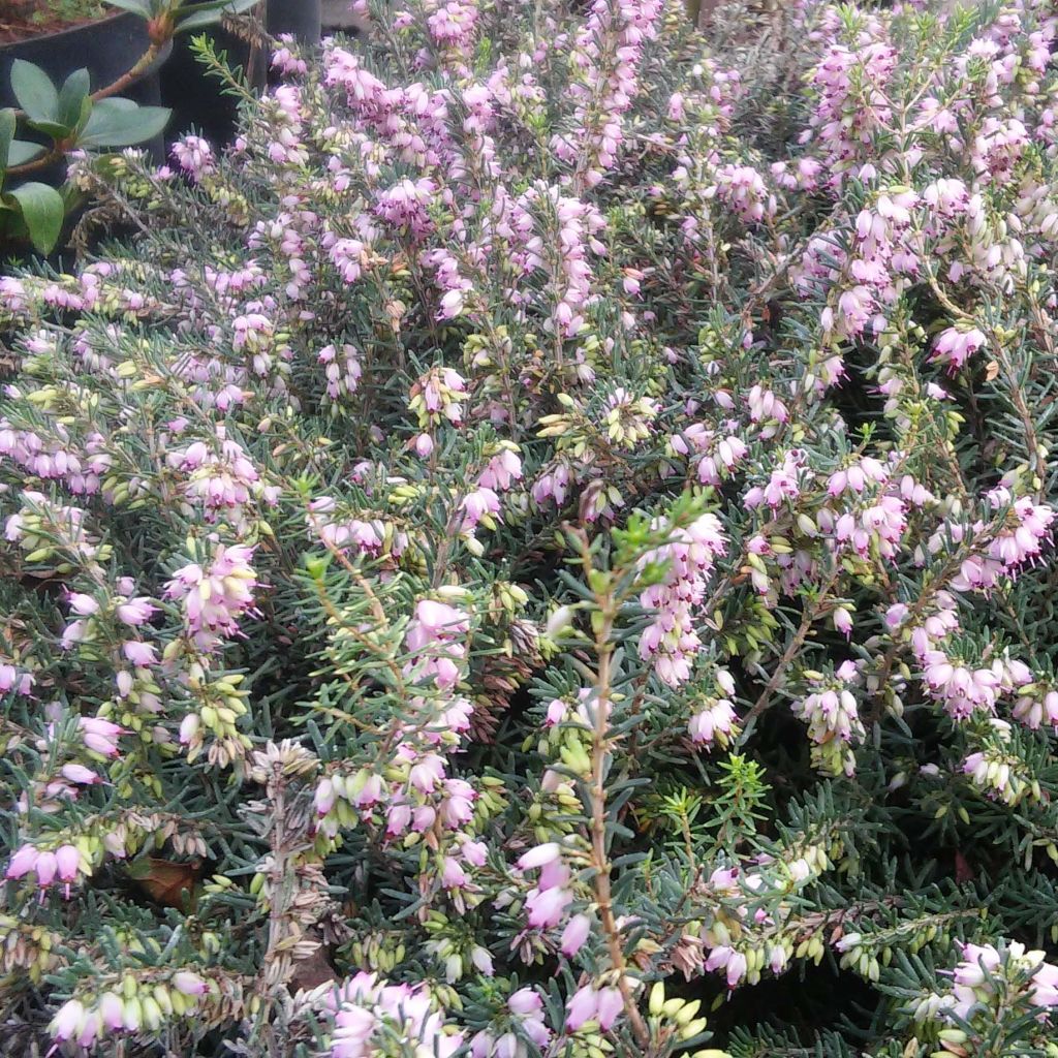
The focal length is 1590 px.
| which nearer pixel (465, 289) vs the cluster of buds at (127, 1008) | the cluster of buds at (127, 1008) |
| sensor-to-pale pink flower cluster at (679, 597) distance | 381 mm |
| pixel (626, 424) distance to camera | 469 mm |
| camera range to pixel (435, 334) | 555 mm |
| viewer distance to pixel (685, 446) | 484 mm |
